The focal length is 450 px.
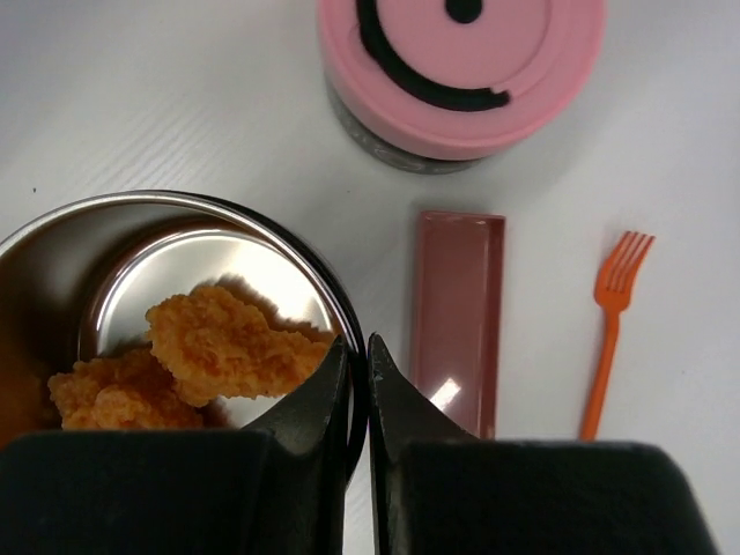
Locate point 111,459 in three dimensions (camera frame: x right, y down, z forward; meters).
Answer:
(-0.019, 0.013, 0.033)

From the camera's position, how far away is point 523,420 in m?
0.27

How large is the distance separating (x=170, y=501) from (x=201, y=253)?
139 mm

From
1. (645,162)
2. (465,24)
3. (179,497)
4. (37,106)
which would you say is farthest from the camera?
(645,162)

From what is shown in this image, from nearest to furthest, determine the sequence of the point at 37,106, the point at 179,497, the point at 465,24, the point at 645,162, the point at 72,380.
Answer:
the point at 179,497
the point at 72,380
the point at 465,24
the point at 37,106
the point at 645,162

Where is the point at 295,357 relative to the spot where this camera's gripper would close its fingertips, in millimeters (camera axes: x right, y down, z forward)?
(-22, 6, 5)

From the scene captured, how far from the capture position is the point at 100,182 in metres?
0.24

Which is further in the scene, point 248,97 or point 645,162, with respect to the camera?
point 645,162

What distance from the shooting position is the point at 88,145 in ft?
0.79

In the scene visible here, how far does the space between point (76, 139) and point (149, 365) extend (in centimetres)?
15.5

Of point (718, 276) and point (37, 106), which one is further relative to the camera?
point (718, 276)

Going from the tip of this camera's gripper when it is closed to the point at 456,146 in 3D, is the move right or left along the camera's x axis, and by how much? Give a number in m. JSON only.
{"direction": "right", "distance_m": 0.039}

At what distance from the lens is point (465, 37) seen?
18.6cm

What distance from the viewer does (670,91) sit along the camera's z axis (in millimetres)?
271

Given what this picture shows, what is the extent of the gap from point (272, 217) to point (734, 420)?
0.31 meters

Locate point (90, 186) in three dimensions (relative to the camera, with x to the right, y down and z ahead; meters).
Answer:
(-0.150, -0.051, 0.242)

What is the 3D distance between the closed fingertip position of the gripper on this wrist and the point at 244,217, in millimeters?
54

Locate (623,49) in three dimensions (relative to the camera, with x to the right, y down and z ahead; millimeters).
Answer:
(152, -139, 268)

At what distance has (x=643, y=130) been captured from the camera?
0.27 metres

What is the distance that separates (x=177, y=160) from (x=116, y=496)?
246 mm

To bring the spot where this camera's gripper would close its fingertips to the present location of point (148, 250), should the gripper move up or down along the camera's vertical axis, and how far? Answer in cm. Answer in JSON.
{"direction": "up", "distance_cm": 3.1}

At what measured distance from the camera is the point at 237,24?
9.74 inches

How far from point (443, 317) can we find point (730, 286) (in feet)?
0.60

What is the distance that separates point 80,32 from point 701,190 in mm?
368

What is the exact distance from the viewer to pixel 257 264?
15.9 centimetres

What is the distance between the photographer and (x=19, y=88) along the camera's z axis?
0.24m

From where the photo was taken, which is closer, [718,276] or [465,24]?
[465,24]
